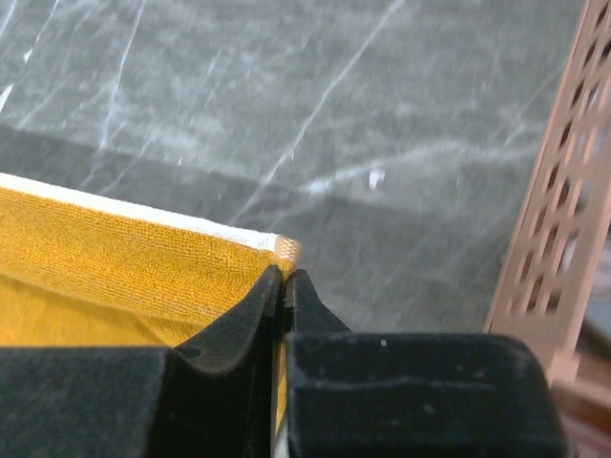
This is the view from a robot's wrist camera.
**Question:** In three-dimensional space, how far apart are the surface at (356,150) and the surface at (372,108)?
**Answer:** 0.026 m

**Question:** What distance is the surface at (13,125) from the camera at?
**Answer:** 0.276 m

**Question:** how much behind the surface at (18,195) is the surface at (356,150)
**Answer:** 0.053 m

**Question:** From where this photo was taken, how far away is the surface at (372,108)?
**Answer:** 0.230 m

